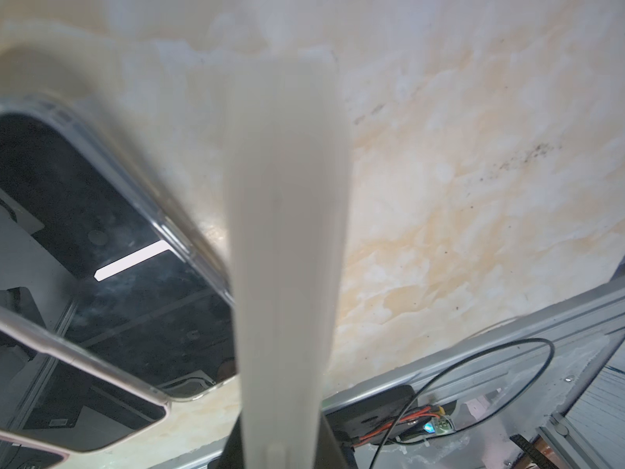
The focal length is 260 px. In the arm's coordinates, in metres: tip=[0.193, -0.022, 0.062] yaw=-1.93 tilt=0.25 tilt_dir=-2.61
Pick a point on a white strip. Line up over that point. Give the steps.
White strip: pixel (161, 246)
Going straight down, the gripper lands at: (264, 292)
Offset right in the picture ≈ -0.041 m
Offset up in the picture ≈ 0.034 m
Picture right, in the arm's axes = (cos(yaw), sin(yaw)) = (cos(-1.93), sin(-1.93)) = (-0.352, -0.936)
Picture up, in the arm's axes = (-sin(yaw), cos(yaw)) = (0.936, -0.352)
Move = offset right * picture right + offset up * picture up = -0.041 * (-0.352, -0.936) + 0.034 * (0.936, -0.352) = (0.046, 0.026) m
Goal = tip + move = (0.193, -0.022) + (0.046, 0.026) = (0.239, 0.004) m
Length of the move = sqrt(0.046^2 + 0.026^2) = 0.053 m
Lined up already (within 0.02 m)? 0.053 >= 0.02, so no
